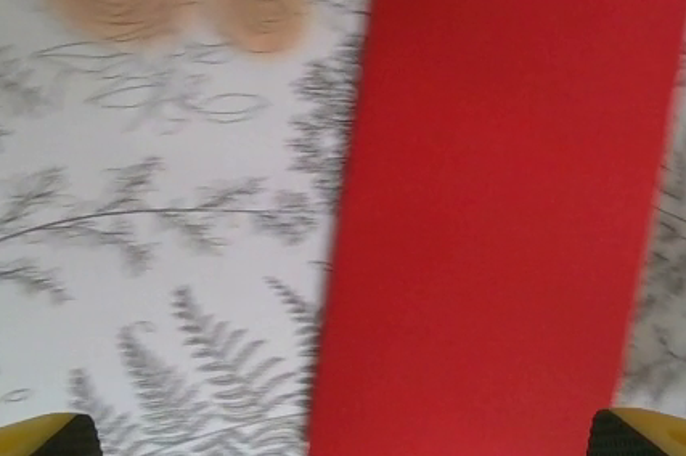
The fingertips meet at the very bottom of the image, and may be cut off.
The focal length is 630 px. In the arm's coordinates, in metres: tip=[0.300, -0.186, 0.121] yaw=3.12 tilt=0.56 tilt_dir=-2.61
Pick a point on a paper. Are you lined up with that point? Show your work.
Paper: at (511, 193)
Going straight down, the gripper lands at: (171, 272)
Offset right in the picture ~ 0.096 m
Offset up in the picture ~ 0.021 m
Picture right, in the arm's axes = (cos(yaw), sin(yaw)) = (cos(3.12), sin(3.12)) = (-1.000, 0.022)
Picture up, in the arm's axes = (-sin(yaw), cos(yaw)) = (-0.022, -1.000)
Move = offset right * picture right + offset up * picture up = 0.096 * (-1.000, 0.022) + 0.021 * (-0.022, -1.000) = (-0.096, -0.019) m
Target = tip + move = (0.300, -0.186) + (-0.096, -0.019) = (0.204, -0.205) m
Length of the move = sqrt((-0.096)**2 + (-0.019)**2) = 0.098 m
Lined up (within 0.02 m)? 0.098 >= 0.02, so no
